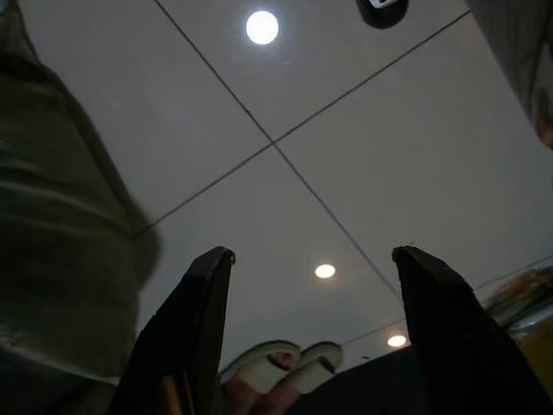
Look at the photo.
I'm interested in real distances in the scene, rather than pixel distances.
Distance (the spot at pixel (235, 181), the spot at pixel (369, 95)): 272 mm
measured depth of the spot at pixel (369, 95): 620 mm
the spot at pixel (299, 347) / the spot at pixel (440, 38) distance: 774 mm
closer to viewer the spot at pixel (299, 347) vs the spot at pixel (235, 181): the spot at pixel (235, 181)
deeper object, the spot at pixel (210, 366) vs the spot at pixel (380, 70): the spot at pixel (380, 70)
